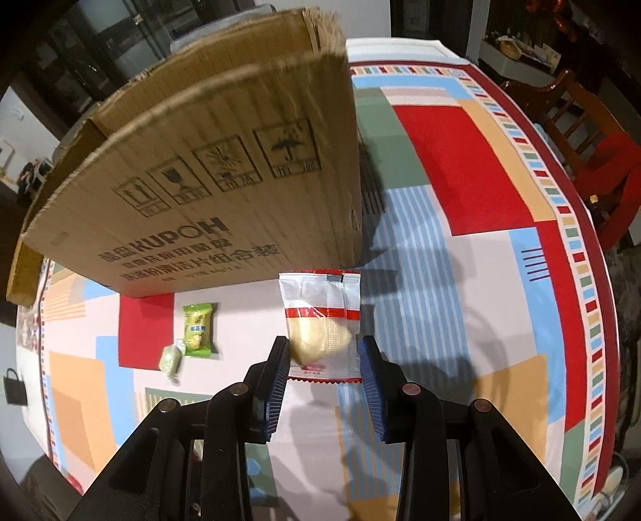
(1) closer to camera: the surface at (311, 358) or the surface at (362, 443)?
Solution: the surface at (311, 358)
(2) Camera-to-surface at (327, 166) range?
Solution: 8.0 cm
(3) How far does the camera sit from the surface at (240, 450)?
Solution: 4.9 cm
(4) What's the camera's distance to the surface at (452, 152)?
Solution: 20.8 cm
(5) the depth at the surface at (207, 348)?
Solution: 17.4 cm
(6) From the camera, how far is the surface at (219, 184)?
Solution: 8.1 cm
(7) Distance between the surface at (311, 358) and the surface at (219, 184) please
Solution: 8.6 cm
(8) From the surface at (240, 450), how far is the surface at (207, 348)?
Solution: 14.5 cm
